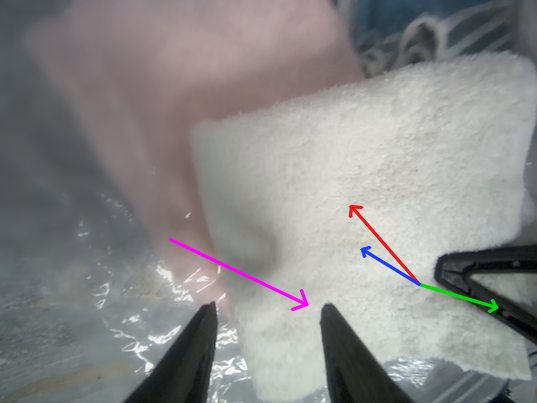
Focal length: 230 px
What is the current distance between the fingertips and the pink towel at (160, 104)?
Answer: 0.114m
